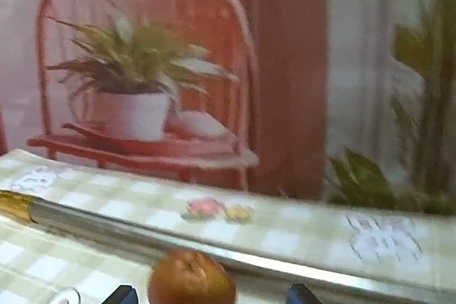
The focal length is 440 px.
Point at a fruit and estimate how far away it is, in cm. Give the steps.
Position in the image: (191, 293)
Endpoints: (147, 286), (235, 300)
Span in the image = sqrt((235 - 147)^2 + (300 - 286)^2) = 89 px
Physical span ≈ 6.5 cm
Distance from the camera = focal length * physical span / span in the image = 440 * 6.5 / 89 = 32.1 cm
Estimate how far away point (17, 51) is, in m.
0.744
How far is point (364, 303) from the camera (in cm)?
31.5
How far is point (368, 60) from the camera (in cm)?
57.4
